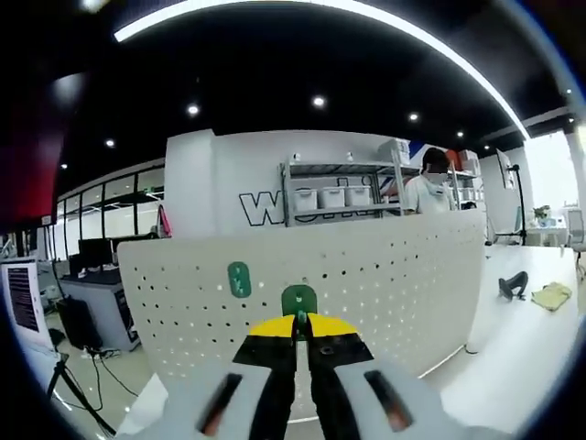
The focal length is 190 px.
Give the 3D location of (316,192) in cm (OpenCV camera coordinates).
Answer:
(21.3, -36.3, 220.2)

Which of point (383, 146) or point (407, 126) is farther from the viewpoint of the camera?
point (407, 126)

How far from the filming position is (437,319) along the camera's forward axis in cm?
27.0

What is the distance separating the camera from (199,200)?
7.365 feet

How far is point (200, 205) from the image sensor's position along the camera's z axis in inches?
88.51

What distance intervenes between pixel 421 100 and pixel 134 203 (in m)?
5.407

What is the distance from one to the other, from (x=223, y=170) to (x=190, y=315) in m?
2.686

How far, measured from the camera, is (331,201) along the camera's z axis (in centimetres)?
218.7

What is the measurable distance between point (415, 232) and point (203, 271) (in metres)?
0.300

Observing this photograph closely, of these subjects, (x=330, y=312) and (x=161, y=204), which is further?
(x=161, y=204)

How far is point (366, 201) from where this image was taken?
2236mm

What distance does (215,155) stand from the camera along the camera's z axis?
2.517 m

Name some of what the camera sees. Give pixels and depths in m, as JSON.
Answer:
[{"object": "pegboard", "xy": [366, 284], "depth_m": 0.242}, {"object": "green hook", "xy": [298, 300], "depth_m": 0.128}]

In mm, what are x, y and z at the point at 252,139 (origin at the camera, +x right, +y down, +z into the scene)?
(-682, -1268, 2651)

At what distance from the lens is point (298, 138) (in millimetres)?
2765

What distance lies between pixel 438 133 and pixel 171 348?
4.917 metres

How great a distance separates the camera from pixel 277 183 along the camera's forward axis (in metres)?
2.681

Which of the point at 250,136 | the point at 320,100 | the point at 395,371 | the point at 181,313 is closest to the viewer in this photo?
the point at 395,371
